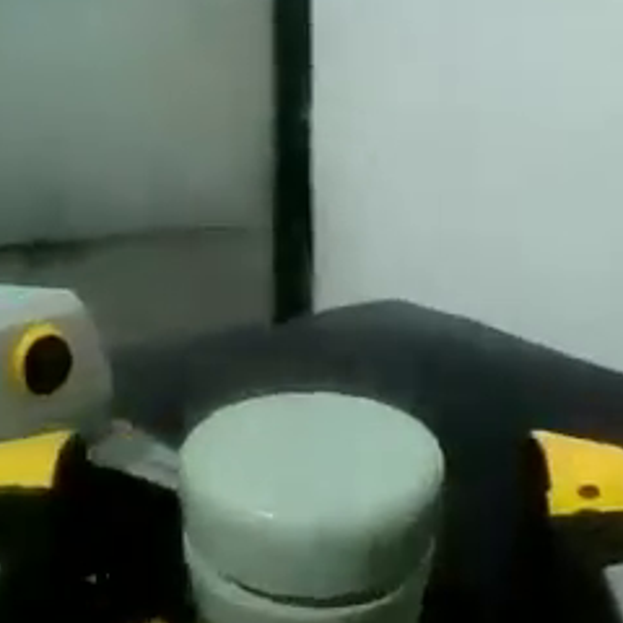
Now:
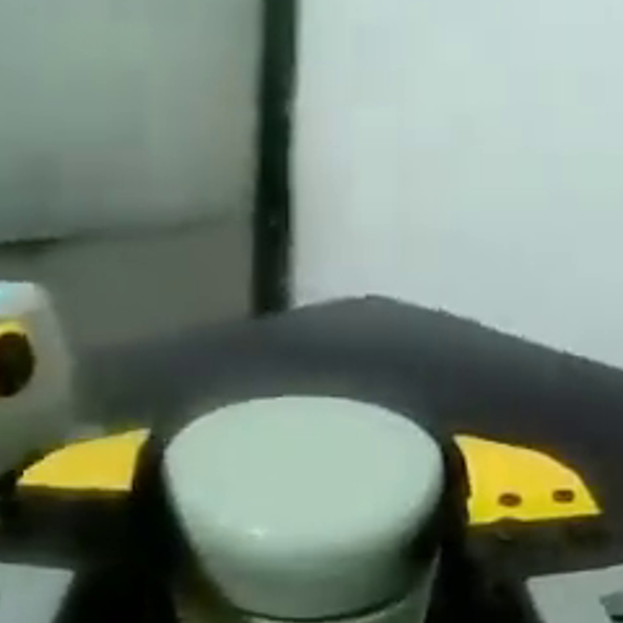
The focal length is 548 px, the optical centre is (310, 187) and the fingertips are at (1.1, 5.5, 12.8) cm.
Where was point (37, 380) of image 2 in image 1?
[74, 379]
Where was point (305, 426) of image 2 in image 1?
[316, 421]
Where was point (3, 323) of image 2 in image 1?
[42, 326]
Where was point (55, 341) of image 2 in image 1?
[92, 343]
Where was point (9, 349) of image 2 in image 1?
[47, 350]
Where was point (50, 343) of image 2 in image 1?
[86, 345]
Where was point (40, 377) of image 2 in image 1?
[77, 376]
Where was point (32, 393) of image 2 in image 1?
[69, 390]
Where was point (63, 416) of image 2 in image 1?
[98, 412]
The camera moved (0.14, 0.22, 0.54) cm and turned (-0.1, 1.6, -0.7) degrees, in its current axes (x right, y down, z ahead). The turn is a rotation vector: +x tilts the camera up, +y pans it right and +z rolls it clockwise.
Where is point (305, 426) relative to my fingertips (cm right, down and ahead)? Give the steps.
Match in image 1: (316, 421)
Lens distortion: too large to triangulate
Depth by eye ≈ 10.6 cm
Right of the camera ≈ -0.1 cm
Down from the camera ≈ 4.9 cm
Offset = (right, down, depth) − fingertips = (-0.1, 4.9, 10.6) − (1.1, 5.5, 12.8) = (-1.2, -0.6, -2.2) cm
Would closing now pinch that exact spot? yes
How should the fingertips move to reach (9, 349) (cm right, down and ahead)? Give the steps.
Match in image 1: (47, 350)
Lens distortion: large, but it has little effect on this depth
Without the rotation = (47, 350) rotated by (0.1, -1.6, 0.7) degrees = (26, 348)
Shift in x = 26 − 9 = 17 px
Pixels from centre = 26 − 310 = -284 px
Depth = (focal length × move right − pixels from centre × move ahead) / shift = (548 × 0.14 − (-284) × 0.54) / 17 = (76.72 − (-153.36)) / 17 = 230.08 / 17 = 13.5 cm
Right of the camera ≈ -8.6 cm
Down from the camera ≈ 4.6 cm
Offset = (right, down, depth) − fingertips = (-8.6, 4.6, 13.5) − (1.1, 5.5, 12.8) = (-9.7, -0.9, 0.7) cm
Would closing now pinch that exact spot? no
